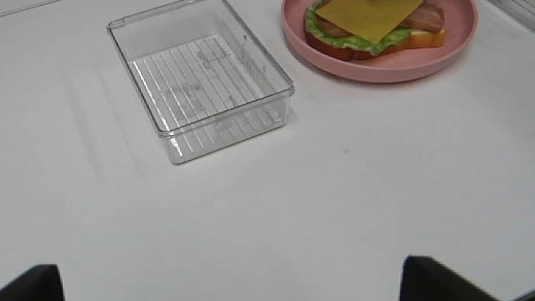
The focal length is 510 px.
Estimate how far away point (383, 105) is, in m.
0.51
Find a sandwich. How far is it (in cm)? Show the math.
Position in the image: (364, 20)
Endpoints: (305, 28), (441, 8)
Span in the image = √((441 - 305)² + (28 - 8)²) = 137 px
Real span ≈ 15.1 cm
Depth = focal length × real span / span in the image = 510 × 15.1 / 137 = 56.2 cm
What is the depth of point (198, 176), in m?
0.47
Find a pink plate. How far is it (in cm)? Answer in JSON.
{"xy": [405, 65], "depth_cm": 53.9}
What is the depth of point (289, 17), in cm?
59.4
